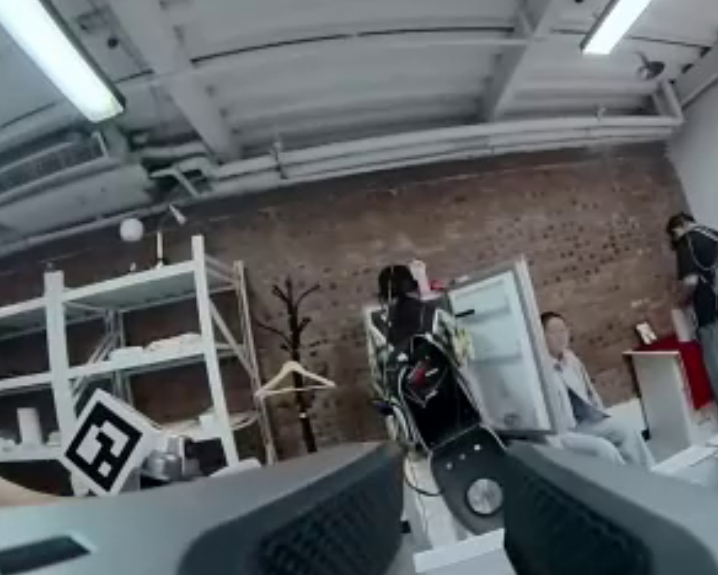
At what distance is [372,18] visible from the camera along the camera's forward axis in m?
1.77

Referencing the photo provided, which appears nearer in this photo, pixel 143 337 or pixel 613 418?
pixel 613 418

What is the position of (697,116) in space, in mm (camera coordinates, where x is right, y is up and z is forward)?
(2985, 1570, 2248)

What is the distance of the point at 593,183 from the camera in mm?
2686

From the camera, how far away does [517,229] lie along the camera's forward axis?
8.742ft

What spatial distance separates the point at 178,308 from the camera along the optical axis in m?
2.76

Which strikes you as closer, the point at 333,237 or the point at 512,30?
the point at 512,30

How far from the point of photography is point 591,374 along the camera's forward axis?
2439 millimetres

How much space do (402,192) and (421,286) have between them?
3.110 ft

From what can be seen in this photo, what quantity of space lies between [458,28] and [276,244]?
1916mm

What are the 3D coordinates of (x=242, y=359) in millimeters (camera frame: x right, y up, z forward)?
(-767, -470, 2456)

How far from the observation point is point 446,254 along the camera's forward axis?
267.0cm

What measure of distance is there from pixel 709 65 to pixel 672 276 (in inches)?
75.33

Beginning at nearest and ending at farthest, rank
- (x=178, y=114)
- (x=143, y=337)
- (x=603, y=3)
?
(x=603, y=3)
(x=178, y=114)
(x=143, y=337)

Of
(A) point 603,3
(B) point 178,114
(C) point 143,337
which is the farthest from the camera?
(C) point 143,337

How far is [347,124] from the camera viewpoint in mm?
2810

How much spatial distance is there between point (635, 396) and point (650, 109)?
9.027ft

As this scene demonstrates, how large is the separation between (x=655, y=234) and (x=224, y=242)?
11.819 ft

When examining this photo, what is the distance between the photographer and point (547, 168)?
2.73 meters

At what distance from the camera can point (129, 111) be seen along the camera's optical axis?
222.7 centimetres

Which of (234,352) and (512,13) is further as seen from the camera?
(234,352)

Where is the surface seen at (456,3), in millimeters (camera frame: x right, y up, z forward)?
(459, 1568, 1666)

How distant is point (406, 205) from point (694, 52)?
9.130 ft
